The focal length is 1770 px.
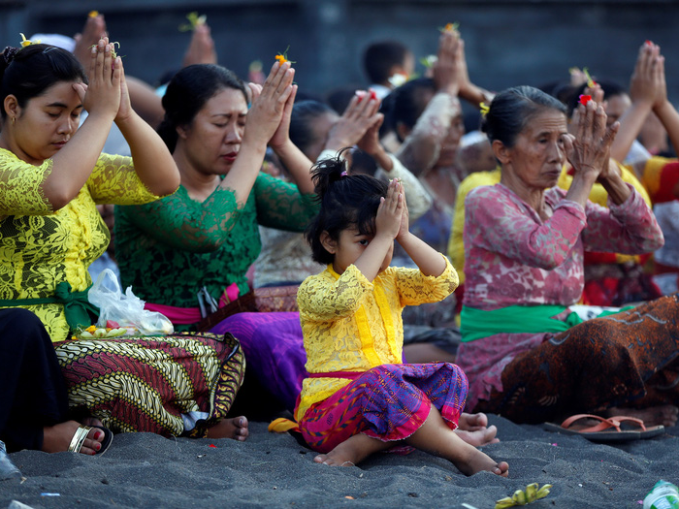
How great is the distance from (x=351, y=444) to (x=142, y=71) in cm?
1974

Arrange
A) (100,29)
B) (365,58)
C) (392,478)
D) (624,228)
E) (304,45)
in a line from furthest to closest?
(304,45)
(365,58)
(100,29)
(624,228)
(392,478)

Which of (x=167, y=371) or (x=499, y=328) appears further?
(x=499, y=328)

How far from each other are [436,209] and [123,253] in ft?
13.6

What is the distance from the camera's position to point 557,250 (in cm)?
788

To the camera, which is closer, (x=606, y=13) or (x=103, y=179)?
(x=103, y=179)

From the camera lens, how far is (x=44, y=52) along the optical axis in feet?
22.3

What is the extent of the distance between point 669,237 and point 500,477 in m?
6.29

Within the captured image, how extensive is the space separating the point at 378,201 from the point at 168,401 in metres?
1.17

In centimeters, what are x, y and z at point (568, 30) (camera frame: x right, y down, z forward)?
(340, -332, 2621)

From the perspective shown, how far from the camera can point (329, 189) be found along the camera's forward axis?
7.04m

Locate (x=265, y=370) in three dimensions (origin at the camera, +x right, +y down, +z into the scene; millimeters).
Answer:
(-339, 532, 8095)

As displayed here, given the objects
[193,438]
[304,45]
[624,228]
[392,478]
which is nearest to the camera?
[392,478]

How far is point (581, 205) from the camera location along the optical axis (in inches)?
321

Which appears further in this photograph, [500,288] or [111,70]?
[500,288]

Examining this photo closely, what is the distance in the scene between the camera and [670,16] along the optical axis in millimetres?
26567

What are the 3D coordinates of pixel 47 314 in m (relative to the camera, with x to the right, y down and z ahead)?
(-1.14, 0.23, 6.91)

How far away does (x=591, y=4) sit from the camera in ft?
86.1

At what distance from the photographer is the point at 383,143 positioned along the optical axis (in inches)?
587

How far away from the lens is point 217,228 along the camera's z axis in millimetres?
7907

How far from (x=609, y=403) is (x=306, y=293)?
1819 millimetres

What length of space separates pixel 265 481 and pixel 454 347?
3949 mm

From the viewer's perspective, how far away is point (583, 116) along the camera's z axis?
825 centimetres
